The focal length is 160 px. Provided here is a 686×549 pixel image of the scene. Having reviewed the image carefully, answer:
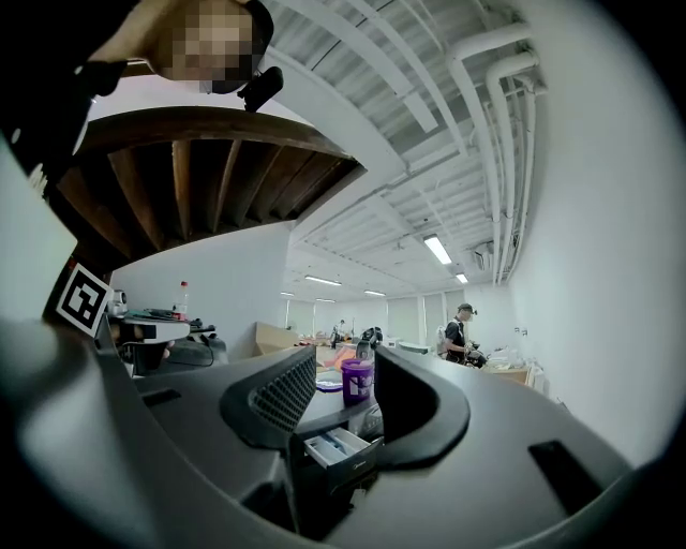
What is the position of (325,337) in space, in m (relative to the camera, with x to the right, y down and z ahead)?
(-0.725, 2.698, 6.141)

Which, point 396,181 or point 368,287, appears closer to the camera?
point 396,181

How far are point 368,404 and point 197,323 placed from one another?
1221mm

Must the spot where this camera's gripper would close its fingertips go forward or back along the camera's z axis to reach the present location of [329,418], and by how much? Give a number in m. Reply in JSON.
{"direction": "forward", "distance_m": 0.348}

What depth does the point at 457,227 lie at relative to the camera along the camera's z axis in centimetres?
225.4

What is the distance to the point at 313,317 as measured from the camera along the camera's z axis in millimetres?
6601

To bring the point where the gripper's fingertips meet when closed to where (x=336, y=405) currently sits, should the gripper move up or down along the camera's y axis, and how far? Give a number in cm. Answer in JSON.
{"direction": "down", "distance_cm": 51.1}

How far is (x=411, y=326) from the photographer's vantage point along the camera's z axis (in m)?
4.986

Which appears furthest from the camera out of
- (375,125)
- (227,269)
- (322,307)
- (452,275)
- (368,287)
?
(322,307)

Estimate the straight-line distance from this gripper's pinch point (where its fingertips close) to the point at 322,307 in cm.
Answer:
659.1

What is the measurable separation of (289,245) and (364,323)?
4.218 meters

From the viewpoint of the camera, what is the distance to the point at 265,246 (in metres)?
1.813

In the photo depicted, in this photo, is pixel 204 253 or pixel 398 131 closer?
pixel 398 131

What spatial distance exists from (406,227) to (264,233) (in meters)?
1.864

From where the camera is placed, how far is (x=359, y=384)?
0.626 m

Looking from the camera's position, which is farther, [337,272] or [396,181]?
[337,272]

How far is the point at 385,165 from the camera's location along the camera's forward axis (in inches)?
44.50

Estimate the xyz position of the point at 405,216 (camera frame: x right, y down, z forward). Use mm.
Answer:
(866, -746, 2116)

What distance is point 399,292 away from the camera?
5.537 metres

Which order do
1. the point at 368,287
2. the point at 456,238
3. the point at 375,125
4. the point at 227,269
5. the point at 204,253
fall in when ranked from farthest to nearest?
the point at 368,287 → the point at 456,238 → the point at 227,269 → the point at 204,253 → the point at 375,125

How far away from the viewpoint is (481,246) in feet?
8.354

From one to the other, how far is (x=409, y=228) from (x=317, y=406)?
229.5cm

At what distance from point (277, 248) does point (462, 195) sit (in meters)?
2.365

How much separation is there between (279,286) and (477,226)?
310.1 centimetres

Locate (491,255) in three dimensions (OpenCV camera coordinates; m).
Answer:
(2.879, -0.268, 2.503)

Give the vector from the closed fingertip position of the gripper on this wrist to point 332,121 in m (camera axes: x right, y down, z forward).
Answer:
(-0.061, -0.989, 0.707)

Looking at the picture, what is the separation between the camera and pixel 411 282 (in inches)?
203.93
